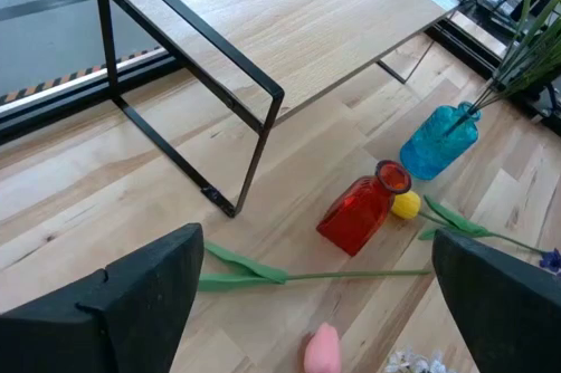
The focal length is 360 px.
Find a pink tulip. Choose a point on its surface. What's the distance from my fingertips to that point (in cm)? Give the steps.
Where the fingertips would meet: pixel (324, 246), depth ≈ 11.0 cm
Pink tulip: pixel (322, 360), depth ≈ 30.4 cm
Forward = object depth - fingertip depth = 30.4 - 11.0 = 19.4 cm
Right of the fingertips ≈ 1.7 cm
Down from the fingertips ≈ 13.0 cm
Straight-line distance = √(forward² + right² + down²) = √(19.4² + 1.7² + 13.0²) = 23.4 cm
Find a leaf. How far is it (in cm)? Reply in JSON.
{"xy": [269, 273], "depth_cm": 34.6}
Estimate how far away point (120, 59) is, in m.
0.43
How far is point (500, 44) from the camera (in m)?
0.78
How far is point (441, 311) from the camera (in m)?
0.40
